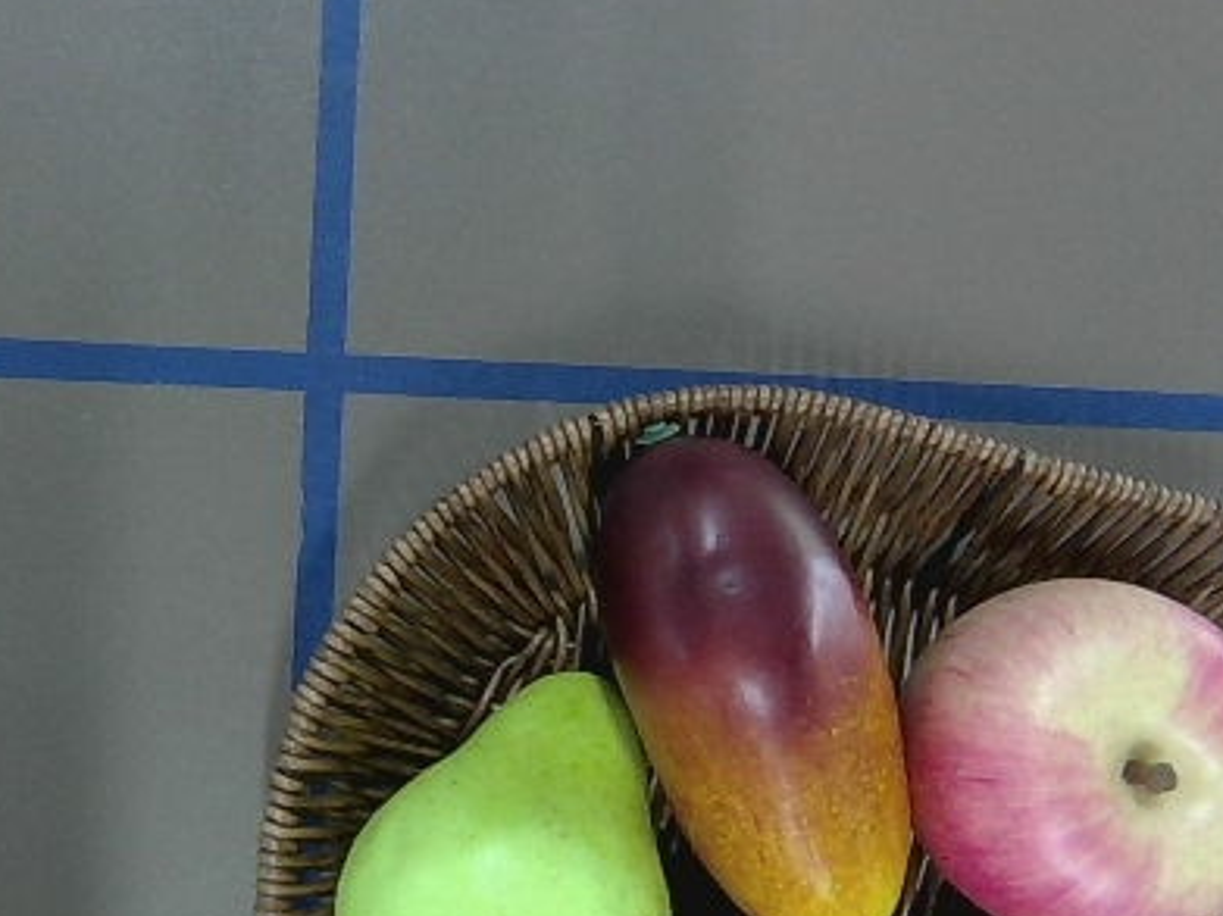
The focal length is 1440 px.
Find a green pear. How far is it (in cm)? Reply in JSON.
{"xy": [502, 892], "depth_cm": 30.8}
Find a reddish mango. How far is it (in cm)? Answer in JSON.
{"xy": [736, 620], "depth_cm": 30.9}
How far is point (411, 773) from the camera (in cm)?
36.4
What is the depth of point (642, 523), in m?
0.322
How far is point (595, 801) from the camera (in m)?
0.320
